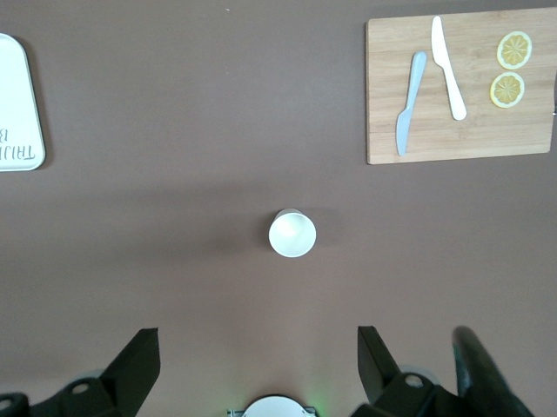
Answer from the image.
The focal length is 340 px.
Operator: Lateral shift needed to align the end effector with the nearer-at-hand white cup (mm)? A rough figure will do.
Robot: 36 millimetres to the right
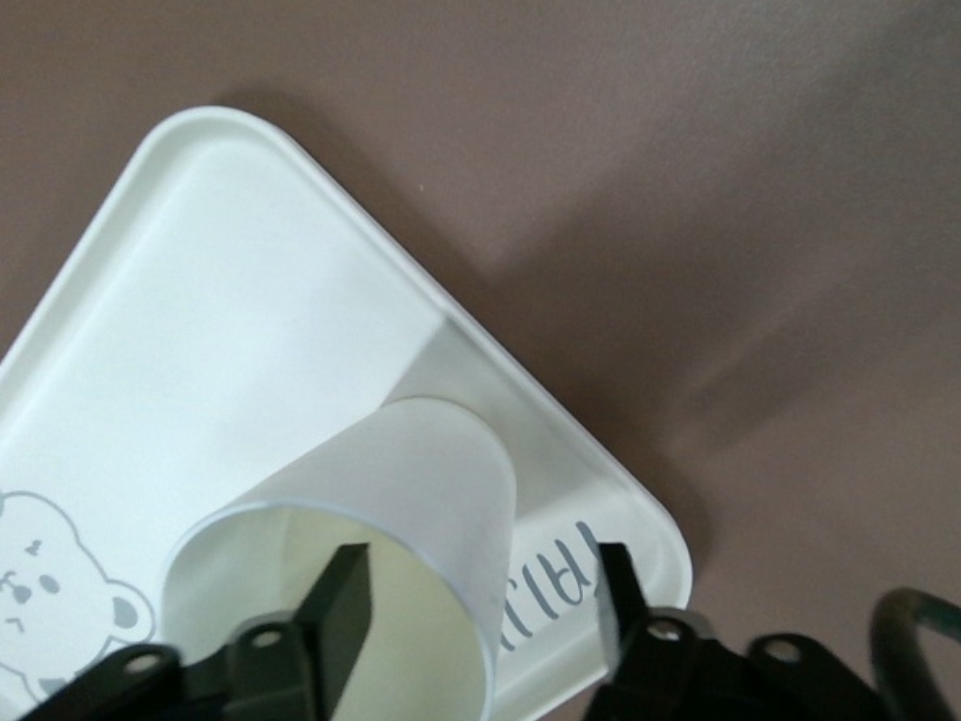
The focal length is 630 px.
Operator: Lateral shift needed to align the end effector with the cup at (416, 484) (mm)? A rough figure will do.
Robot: 14 millimetres to the left
